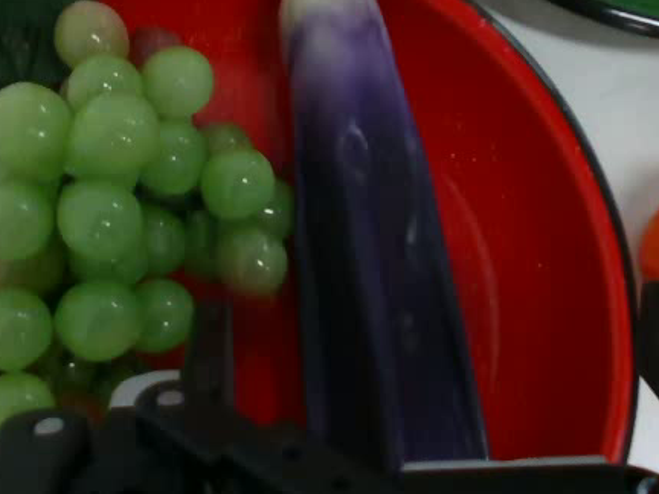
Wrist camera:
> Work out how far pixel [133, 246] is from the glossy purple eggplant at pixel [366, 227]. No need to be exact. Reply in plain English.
The actual distance between pixel [133, 246] and the glossy purple eggplant at pixel [366, 227] is close to 61 millimeters.
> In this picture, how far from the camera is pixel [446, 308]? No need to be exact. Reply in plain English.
The estimated depth of pixel [446, 308] from the camera is 243 millimeters.
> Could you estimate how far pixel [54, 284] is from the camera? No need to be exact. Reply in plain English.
From the viewpoint of this photo, pixel [54, 284] is 229 millimeters away.
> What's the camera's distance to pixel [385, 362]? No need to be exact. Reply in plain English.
The distance from the camera to pixel [385, 362] is 236 millimeters.
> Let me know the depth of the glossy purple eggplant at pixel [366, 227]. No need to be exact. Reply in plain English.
The glossy purple eggplant at pixel [366, 227] has a depth from the camera of 241 millimeters.
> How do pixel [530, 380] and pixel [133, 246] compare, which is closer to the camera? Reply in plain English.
Looking at pixel [530, 380] and pixel [133, 246], the camera sits closer to pixel [133, 246].
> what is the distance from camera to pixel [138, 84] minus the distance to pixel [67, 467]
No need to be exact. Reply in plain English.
The extra depth of pixel [138, 84] over pixel [67, 467] is 117 millimeters.
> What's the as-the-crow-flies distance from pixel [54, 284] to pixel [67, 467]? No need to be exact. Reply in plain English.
Pixel [54, 284] and pixel [67, 467] are 117 millimeters apart.
